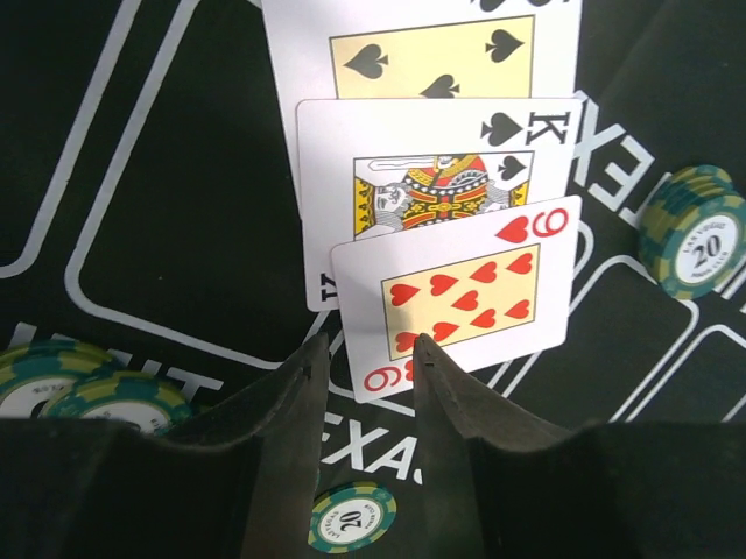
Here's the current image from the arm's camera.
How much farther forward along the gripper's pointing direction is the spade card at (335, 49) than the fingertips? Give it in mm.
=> 38 millimetres forward.
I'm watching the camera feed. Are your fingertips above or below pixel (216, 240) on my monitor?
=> The fingertips appear below pixel (216, 240) in the image.
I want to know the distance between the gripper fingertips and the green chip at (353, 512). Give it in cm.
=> My estimate: 8.6 centimetres.
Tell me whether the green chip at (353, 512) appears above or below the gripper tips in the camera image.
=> The green chip at (353, 512) appears below the gripper tips in the camera image.
